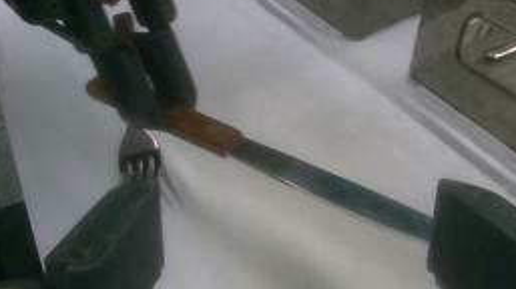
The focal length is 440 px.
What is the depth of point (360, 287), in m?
0.193
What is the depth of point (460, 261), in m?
0.088
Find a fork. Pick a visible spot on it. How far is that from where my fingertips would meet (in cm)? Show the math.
Where the fingertips would meet: at (290, 210), depth ≈ 11.2 cm
Fork: at (139, 157), depth ≈ 25.4 cm
Forward = object depth - fingertip depth = 25.4 - 11.2 = 14.2 cm
Right of the fingertips ≈ -7.6 cm
Down from the fingertips ≈ -2.0 cm
Straight-line distance = √(forward² + right² + down²) = √(14.2² + (-7.6)² + (-2.0)²) = 16.2 cm
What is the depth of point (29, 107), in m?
0.292
